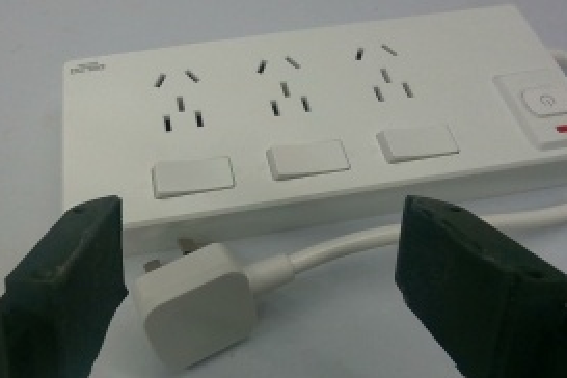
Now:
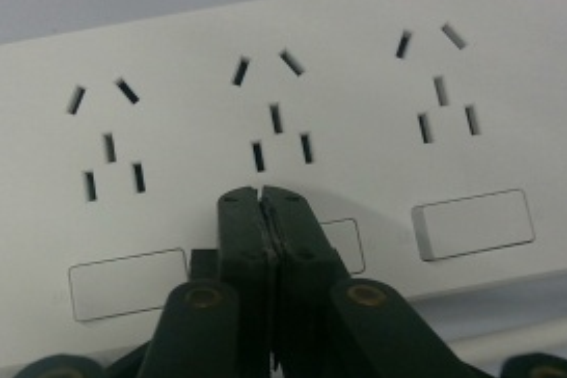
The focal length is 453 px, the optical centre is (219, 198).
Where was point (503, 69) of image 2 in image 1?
[422, 65]
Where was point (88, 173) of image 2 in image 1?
[166, 117]
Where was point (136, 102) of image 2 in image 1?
[197, 81]
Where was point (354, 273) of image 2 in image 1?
[344, 169]
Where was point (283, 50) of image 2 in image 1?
[287, 57]
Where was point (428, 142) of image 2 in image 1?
[381, 101]
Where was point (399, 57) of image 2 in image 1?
[358, 59]
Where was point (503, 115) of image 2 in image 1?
[426, 87]
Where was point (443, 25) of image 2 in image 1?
[382, 45]
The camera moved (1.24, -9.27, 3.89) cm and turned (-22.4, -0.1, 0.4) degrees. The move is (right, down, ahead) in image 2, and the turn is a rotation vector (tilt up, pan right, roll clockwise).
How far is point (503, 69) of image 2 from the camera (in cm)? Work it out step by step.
In image 1: (422, 65)
Lens distortion: small
Without the rotation = (422, 65) rotated by (22.4, 0.1, -0.4) degrees = (468, -168)
Parallax in y = -168 - 69 = -237 px
Pixels from centre = -168 - 198 = -366 px
Depth = (focal length · move down - pixels from centre · move ahead) / parallax = (453 · (-9.27) - (-366) · 3.89) / (-237) = (-4199.31 - (-1423.74)) / (-237) = -2775.57 / (-237) = 11.7 cm
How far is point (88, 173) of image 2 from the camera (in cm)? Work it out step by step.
In image 1: (166, 117)
Lens distortion: small
Without the rotation = (166, 117) rotated by (22.4, 0.1, -0.4) degrees = (157, -90)
Parallax in y = -90 - 173 = -263 px
Pixels from centre = -90 - 198 = -288 px
Depth = (focal length · move down - pixels from centre · move ahead) / parallax = (453 · (-9.27) - (-288) · 3.89) / (-263) = (-4199.31 - (-1120.32)) / (-263) = -3078.99 / (-263) = 11.7 cm
